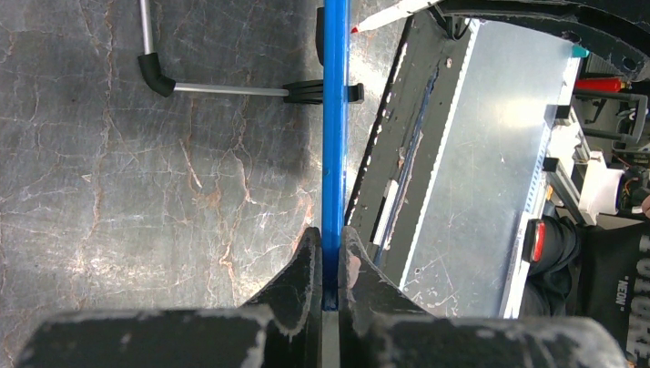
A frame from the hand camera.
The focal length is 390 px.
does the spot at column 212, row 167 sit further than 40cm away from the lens no
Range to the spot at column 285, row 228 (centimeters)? 31.7cm
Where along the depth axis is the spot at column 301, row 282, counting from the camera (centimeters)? 9.2cm
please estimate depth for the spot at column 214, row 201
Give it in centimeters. 27.0cm
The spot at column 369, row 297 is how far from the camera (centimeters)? 8.3cm
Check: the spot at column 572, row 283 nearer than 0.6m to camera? no
